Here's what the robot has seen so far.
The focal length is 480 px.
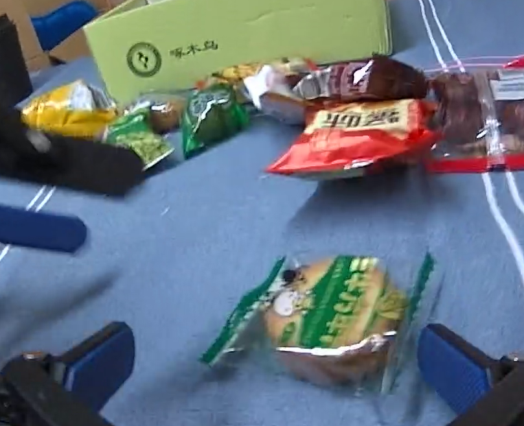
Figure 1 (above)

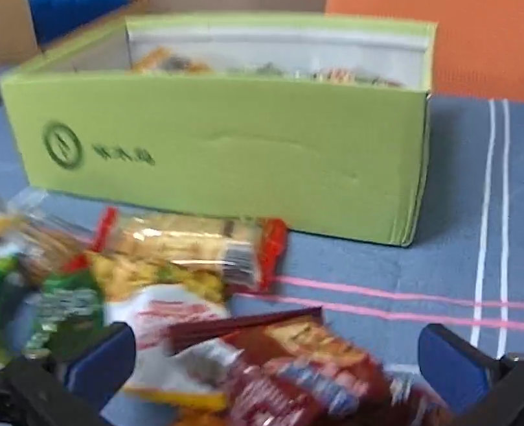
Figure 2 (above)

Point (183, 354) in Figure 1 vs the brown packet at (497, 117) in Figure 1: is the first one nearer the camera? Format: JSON {"answer": true}
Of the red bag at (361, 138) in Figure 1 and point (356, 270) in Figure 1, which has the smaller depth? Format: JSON {"answer": "point (356, 270) in Figure 1"}
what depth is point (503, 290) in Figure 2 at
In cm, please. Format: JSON {"answer_cm": 22.3}
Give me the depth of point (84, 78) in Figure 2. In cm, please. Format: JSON {"answer_cm": 27.1}
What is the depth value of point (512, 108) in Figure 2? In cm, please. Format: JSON {"answer_cm": 39.5}
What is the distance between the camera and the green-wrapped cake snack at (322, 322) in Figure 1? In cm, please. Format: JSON {"answer_cm": 16.5}
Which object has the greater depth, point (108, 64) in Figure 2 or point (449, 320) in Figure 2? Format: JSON {"answer": "point (108, 64) in Figure 2"}
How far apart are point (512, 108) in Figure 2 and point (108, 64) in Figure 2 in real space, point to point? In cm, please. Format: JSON {"answer_cm": 36.9}
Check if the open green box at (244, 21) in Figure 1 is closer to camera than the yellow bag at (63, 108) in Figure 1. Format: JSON {"answer": false}
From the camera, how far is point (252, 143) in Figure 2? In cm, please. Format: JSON {"answer_cm": 25.4}
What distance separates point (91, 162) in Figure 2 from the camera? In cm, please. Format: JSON {"answer_cm": 30.7}
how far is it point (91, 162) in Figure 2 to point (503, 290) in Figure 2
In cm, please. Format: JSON {"answer_cm": 26.1}
